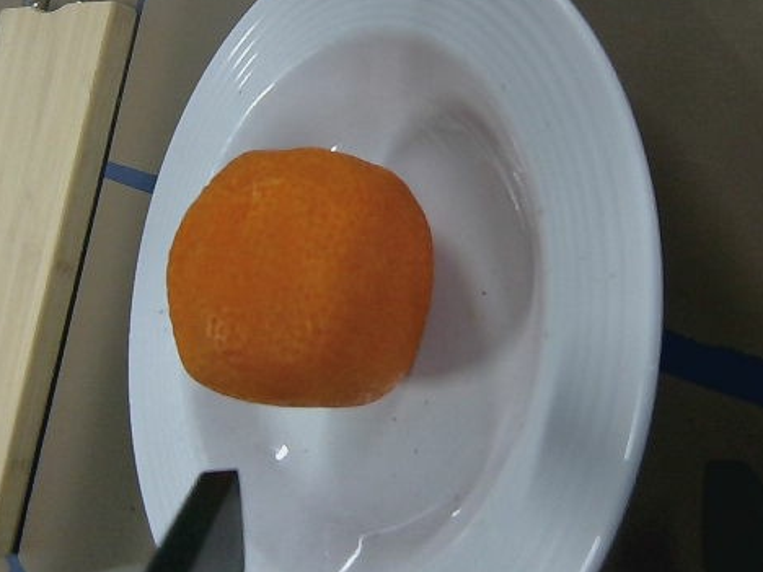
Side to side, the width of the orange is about three inches.
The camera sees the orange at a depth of seven inches.
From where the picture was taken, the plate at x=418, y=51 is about eight inches away.
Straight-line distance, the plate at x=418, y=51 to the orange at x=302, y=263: three inches.
